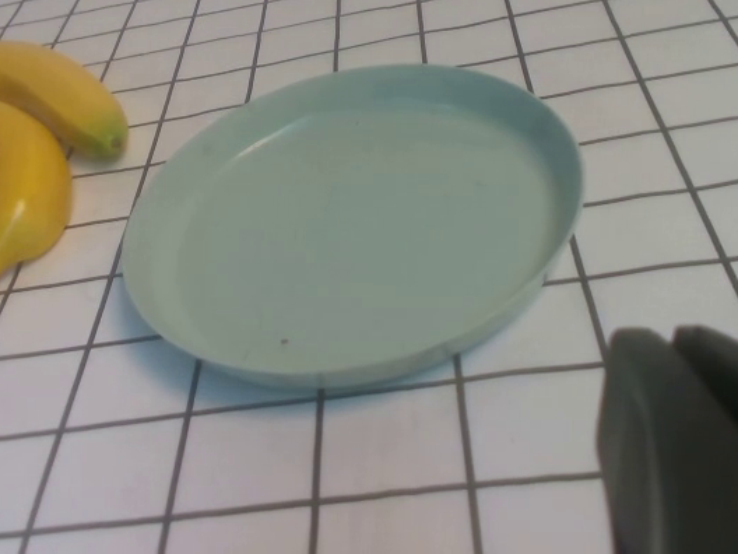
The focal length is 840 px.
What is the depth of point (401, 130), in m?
0.38
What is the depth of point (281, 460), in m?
0.27
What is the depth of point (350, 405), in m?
0.28
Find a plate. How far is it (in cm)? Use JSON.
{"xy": [365, 218], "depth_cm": 34.4}
